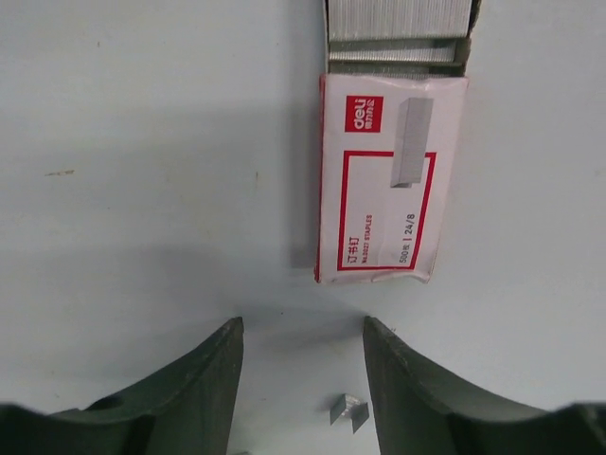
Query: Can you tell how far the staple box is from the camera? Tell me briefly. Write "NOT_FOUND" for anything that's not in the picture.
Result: Somewhere near 0.097 meters.
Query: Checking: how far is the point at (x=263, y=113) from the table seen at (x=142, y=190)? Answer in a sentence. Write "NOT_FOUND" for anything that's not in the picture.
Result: It comes to 0.046 meters.
